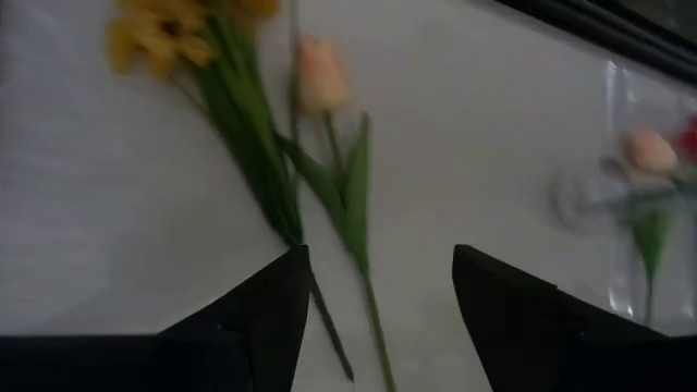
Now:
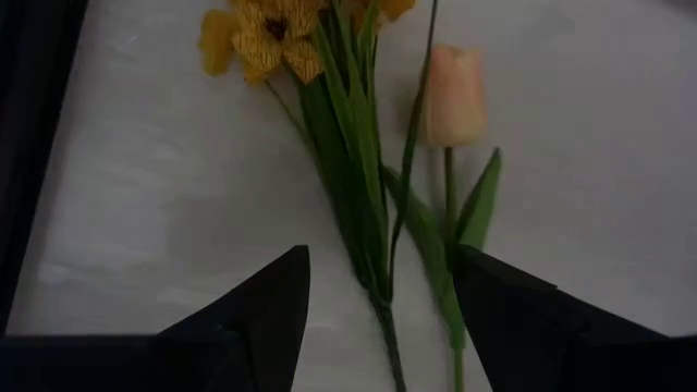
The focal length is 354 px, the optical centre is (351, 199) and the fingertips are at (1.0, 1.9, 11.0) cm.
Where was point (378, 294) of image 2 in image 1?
[293, 238]
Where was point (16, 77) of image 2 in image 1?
out of view
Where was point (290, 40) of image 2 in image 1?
[183, 37]
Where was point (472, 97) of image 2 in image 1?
[334, 72]
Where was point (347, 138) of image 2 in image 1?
[245, 116]
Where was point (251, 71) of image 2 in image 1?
[153, 66]
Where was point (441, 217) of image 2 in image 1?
[332, 170]
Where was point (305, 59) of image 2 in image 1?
[198, 50]
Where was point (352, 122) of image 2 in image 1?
[246, 103]
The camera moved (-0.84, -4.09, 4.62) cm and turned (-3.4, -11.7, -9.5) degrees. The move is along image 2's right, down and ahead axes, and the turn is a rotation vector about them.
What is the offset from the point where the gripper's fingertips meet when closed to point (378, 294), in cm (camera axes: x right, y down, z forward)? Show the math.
Match in image 1: (293, 238)
Lens distortion: small
Without the rotation = (293, 238) rotated by (3.4, 11.7, 9.5) degrees = (362, 213)
Disparity in y = 213 - 294 = -81 px
Pixels from centre = 213 - 199 = 14 px
Depth = (focal length × move down - pixels from centre × move ahead) / disparity = (354 × (-4.09) - 14 × 4.62) / (-81) = (-1447.86 - 64.68) / (-81) = -1512.54 / (-81) = 18.7 cm
Right of the camera = (x - centre x) × depth / focal length = (378 - 351) × 18.7 / 354 = 1.4 cm
Down from the camera = (y - centre y) × depth / focal length = (294 - 199) × 18.7 / 354 = 5.0 cm
From the fingertips = (right, down, depth) - fingertips = (1.4, 5.0, 18.7) - (1.0, 1.9, 11.0) = (0.4, 3.1, 7.7) cm
If I closed now, would that point be between the fingertips? no
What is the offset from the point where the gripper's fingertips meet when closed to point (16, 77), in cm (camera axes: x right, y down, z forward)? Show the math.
Match in image 1: out of view, so can't triangulate
Depth by eye ≈ 13.9 cm
Right of the camera = (x - centre x) × depth / focal length = (16 - 351) × 13.9 / 354 = -13.2 cm
Down from the camera = (y - centre y) × depth / focal length = (77 - 199) × 13.9 / 354 = -4.8 cm
From the fingertips = (right, down, depth) - fingertips = (-13.2, -4.8, 13.9) - (1.0, 1.9, 11.0) = (-14.2, -6.7, 2.9) cm
If I closed now, would that point be between the fingertips? no
